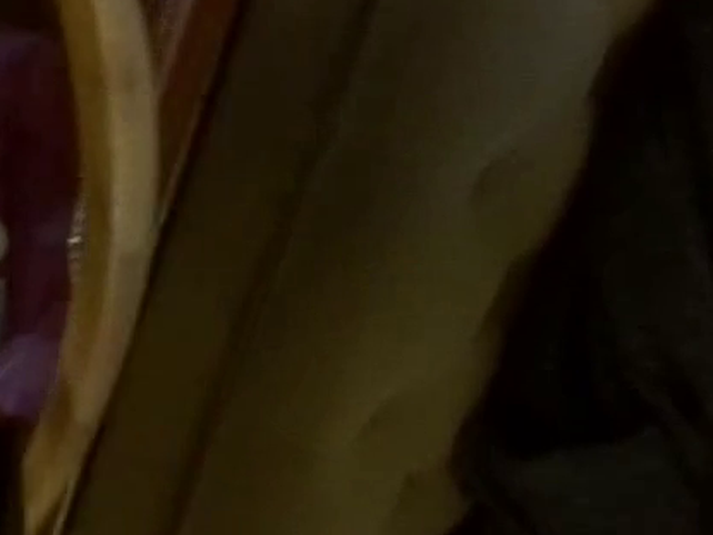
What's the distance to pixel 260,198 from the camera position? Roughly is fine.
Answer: 0.73 metres.
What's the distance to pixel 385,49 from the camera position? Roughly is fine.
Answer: 0.70 metres.
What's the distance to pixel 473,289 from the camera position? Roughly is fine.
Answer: 0.81 metres.
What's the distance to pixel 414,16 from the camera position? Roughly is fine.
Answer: 0.70 metres.
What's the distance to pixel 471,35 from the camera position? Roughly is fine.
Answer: 0.71 metres.
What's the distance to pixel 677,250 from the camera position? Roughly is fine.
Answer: 0.82 metres.
